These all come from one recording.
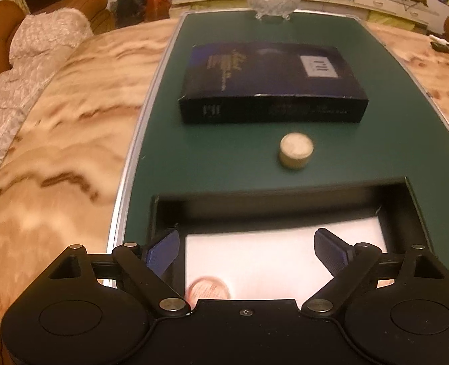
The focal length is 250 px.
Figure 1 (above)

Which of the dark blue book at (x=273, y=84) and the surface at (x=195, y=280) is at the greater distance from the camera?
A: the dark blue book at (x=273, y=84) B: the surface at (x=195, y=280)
A

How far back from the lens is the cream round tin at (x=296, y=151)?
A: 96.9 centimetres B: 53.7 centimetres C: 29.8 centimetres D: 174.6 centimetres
C

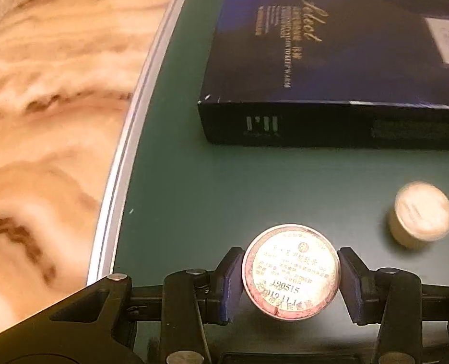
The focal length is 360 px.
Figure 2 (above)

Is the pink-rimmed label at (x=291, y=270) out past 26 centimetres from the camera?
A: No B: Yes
A

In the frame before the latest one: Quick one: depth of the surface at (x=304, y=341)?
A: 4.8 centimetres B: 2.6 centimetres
A

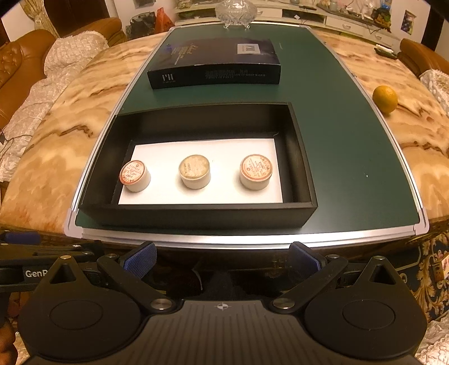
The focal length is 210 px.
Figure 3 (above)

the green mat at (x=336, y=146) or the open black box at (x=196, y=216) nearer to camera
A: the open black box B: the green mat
A

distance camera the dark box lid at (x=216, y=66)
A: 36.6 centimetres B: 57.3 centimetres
A

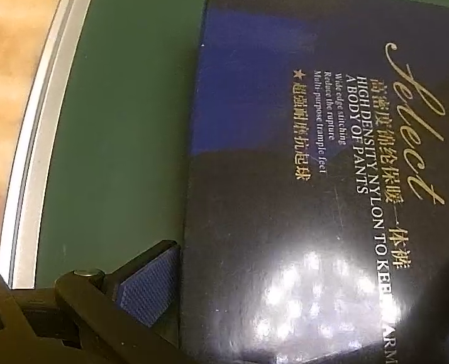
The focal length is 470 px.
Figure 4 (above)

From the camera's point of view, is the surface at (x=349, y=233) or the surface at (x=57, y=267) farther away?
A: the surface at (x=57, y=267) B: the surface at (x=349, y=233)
A

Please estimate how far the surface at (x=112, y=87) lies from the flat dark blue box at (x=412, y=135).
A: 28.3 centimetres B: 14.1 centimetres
B

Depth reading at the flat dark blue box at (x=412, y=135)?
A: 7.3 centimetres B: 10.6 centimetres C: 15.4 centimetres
C

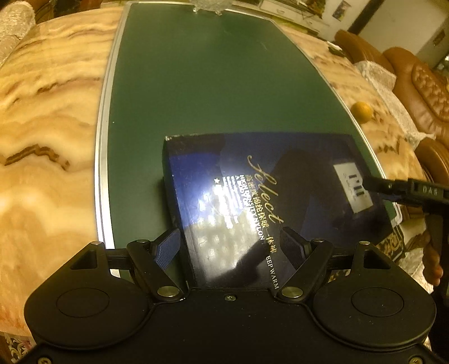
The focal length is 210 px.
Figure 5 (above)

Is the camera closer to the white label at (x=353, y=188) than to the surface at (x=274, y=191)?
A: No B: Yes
A

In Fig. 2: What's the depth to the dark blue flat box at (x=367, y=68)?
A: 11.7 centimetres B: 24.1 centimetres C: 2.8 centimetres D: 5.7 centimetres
B

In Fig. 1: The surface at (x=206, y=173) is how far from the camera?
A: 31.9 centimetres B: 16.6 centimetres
A

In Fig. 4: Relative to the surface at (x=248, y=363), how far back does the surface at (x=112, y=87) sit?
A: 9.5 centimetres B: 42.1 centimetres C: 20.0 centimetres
A

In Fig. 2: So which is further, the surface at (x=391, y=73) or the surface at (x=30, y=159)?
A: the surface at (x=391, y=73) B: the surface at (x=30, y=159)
B

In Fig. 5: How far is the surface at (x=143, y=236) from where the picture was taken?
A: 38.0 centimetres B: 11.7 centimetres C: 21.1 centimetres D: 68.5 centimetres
C

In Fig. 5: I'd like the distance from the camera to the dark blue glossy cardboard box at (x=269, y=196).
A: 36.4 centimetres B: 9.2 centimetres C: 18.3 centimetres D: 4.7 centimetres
C

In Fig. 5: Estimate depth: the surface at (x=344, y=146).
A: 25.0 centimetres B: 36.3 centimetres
A

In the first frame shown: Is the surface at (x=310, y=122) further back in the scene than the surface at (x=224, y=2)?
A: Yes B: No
B

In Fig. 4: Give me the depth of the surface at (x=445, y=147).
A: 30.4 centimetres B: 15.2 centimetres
B

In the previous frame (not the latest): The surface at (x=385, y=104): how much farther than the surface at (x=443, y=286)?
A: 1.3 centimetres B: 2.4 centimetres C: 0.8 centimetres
B

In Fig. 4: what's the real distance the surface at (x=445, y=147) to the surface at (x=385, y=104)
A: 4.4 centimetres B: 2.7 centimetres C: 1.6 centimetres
B

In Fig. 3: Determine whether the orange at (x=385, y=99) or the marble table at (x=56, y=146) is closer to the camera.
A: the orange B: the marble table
A

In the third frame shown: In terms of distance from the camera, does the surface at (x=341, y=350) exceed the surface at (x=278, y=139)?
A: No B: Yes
A

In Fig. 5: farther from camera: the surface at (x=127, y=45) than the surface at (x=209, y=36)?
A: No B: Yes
A

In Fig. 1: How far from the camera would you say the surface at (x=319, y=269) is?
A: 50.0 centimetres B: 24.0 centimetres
B

